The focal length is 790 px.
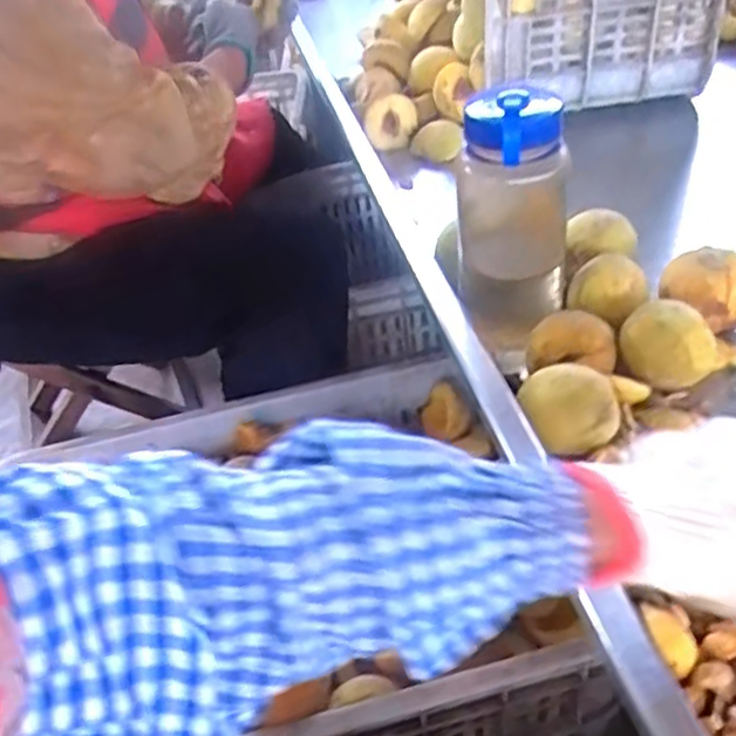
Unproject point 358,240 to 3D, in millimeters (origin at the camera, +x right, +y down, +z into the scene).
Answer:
(-16, -200, 1242)

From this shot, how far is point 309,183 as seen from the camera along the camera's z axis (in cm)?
117.5

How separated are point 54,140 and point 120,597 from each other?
575 millimetres

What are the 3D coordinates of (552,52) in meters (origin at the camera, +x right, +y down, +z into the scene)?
(0.207, -0.353, 0.883)

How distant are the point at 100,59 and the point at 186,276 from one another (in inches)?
9.80

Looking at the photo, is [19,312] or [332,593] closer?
[332,593]

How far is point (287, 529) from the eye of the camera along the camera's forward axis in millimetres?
293

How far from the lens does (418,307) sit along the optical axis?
968 mm

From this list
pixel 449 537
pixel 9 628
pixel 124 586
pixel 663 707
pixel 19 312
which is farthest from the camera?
pixel 19 312

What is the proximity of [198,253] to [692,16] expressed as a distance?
0.612 m

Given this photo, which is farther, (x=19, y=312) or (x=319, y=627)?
(x=19, y=312)

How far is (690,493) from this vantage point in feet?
1.010

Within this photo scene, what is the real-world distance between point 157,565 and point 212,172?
645mm

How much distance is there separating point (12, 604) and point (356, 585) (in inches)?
4.72

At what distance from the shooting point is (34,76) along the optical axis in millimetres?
725

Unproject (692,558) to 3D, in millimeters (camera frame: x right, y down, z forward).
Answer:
(124, 73, 301)

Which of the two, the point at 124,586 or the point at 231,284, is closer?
the point at 124,586

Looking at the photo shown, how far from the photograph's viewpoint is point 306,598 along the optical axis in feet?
0.949

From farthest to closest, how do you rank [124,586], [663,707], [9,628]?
[663,707] > [124,586] > [9,628]

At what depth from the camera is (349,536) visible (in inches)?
11.46

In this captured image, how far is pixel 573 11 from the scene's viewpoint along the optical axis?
2.817 ft

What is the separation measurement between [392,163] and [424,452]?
0.684 m

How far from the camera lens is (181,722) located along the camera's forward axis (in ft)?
0.863
